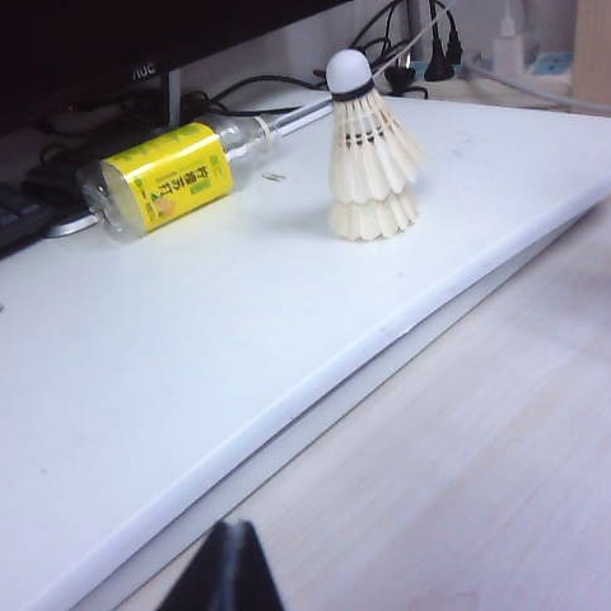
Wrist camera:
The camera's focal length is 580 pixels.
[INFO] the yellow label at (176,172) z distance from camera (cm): 44.5
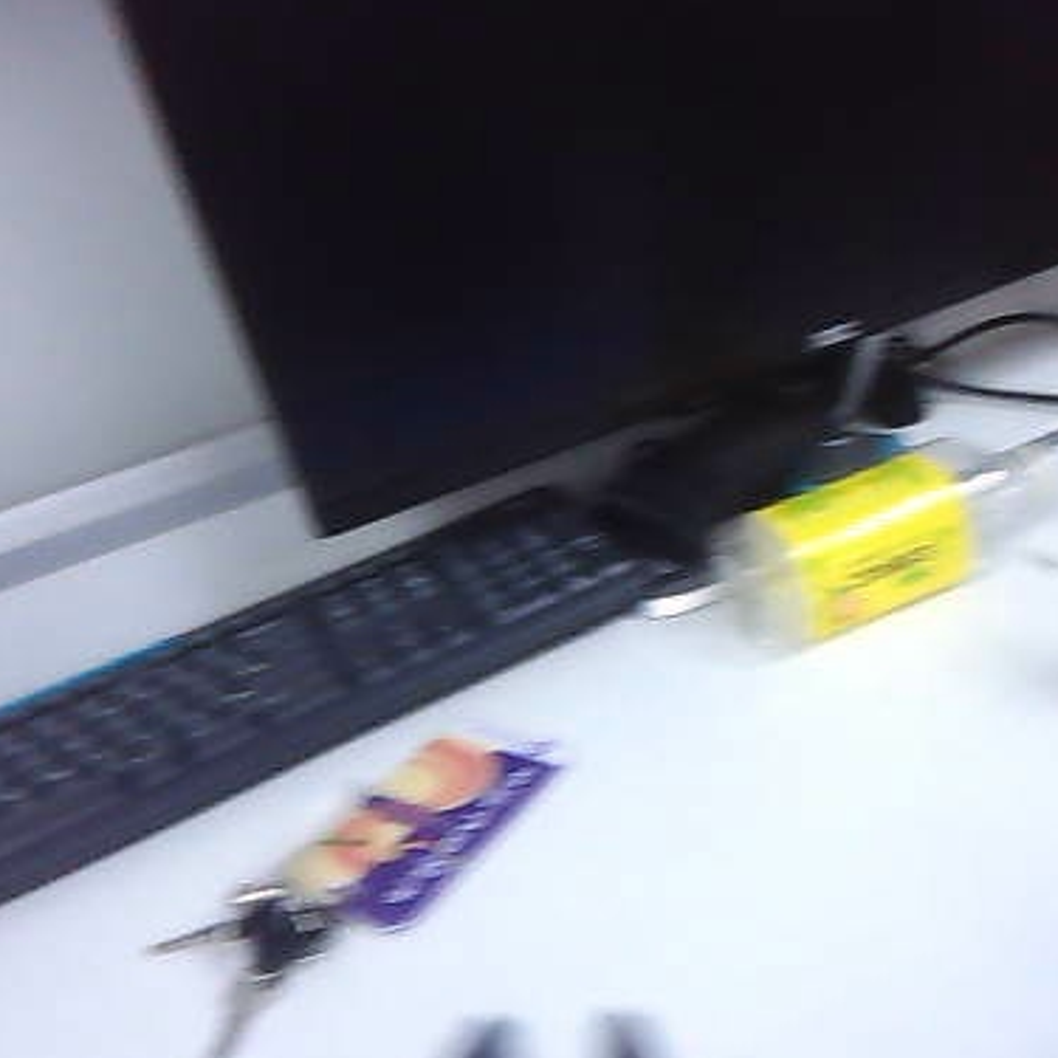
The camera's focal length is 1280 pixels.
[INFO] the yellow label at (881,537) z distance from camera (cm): 55.7
